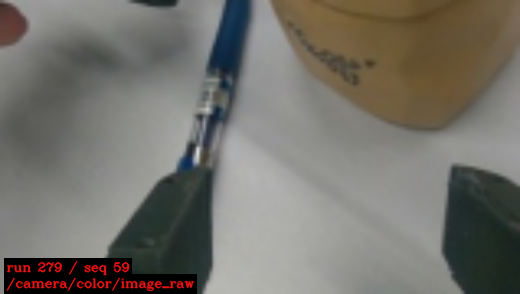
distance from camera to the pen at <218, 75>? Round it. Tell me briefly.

19 cm from the camera.

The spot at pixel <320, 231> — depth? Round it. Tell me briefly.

15 cm or so.

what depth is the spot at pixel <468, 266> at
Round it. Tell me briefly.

9 cm or so.

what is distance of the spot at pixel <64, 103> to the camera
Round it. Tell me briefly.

Maybe 23 cm.

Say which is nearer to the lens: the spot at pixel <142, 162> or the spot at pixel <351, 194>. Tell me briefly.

The spot at pixel <351, 194>, by the look of it.

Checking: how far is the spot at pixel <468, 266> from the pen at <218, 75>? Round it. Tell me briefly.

About 13 cm.

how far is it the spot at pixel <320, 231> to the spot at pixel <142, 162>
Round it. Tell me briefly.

Close to 8 cm.

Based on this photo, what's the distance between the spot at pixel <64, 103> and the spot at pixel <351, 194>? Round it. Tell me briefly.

Estimated: 15 cm.

